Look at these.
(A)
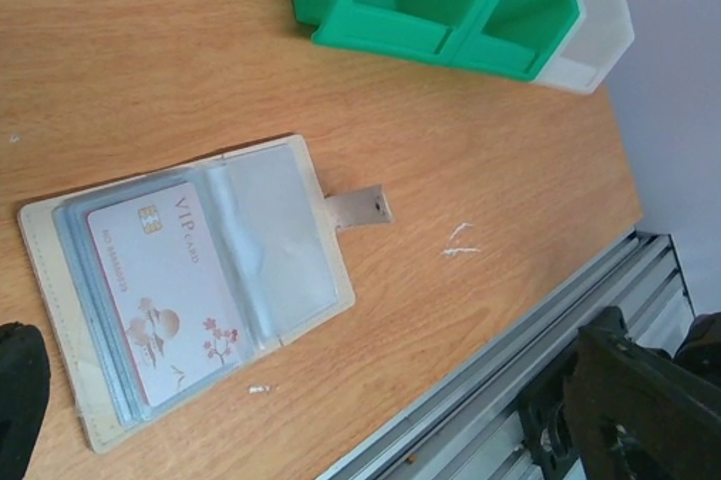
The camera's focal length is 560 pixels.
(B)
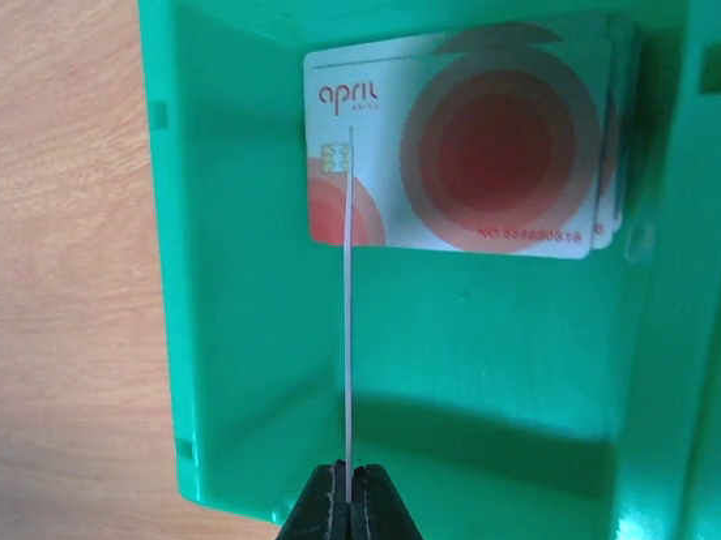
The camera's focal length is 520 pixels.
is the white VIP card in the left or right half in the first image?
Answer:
Left
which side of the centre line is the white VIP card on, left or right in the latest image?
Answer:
Right
